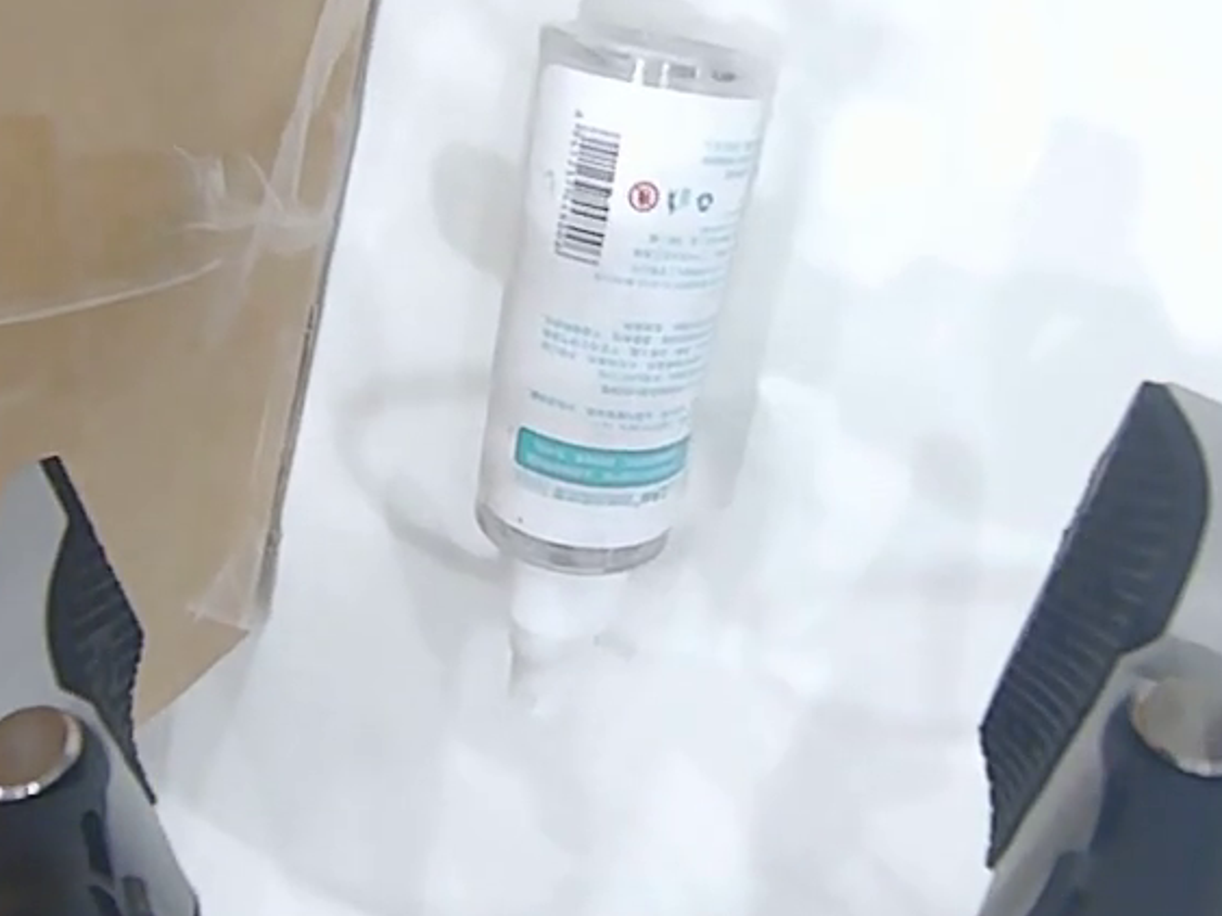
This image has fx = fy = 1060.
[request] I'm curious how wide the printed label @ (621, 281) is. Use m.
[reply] 0.036
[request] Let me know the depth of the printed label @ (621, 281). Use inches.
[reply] 6.9
